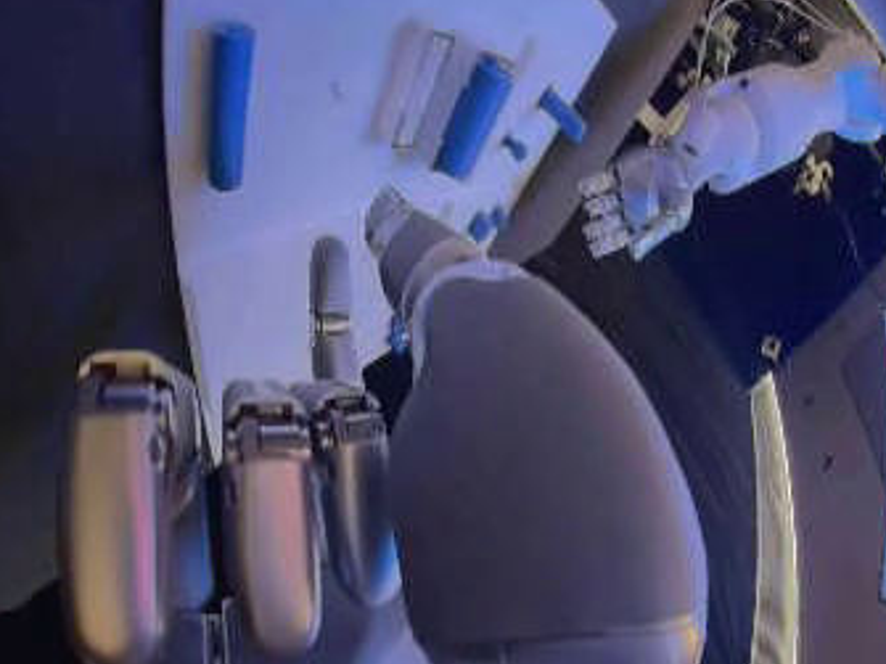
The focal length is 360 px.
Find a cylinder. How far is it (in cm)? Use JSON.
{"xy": [231, 107], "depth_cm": 10.3}
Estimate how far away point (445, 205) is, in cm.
30.6
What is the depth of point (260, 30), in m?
0.104
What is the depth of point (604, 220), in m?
0.366
